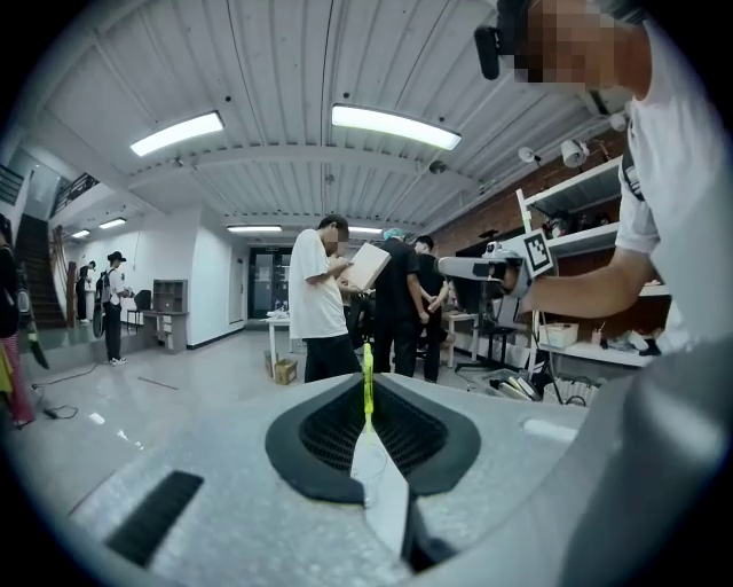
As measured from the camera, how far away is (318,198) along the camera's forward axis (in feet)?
9.88

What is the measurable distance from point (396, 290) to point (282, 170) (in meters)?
2.44

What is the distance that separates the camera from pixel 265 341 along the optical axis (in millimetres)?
3476

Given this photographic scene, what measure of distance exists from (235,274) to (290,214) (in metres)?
2.27

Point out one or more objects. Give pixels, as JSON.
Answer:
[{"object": "yellow-green stick", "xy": [367, 384]}]

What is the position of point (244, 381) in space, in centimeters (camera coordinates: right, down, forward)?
(-148.6, 111.7, 170.6)

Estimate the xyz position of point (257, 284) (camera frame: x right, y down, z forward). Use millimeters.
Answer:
(-3220, -143, 4601)

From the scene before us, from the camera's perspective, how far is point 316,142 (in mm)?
1699

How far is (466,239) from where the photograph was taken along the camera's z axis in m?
2.78

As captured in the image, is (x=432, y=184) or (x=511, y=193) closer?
(x=511, y=193)

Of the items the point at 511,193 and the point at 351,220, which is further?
the point at 351,220

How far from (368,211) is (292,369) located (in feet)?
10.90

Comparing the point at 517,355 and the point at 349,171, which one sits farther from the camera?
the point at 349,171

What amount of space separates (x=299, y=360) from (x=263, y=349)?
1.00 meters

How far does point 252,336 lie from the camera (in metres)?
3.81

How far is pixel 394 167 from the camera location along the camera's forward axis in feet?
6.46

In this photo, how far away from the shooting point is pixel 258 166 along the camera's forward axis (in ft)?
6.38

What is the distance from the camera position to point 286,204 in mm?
3105
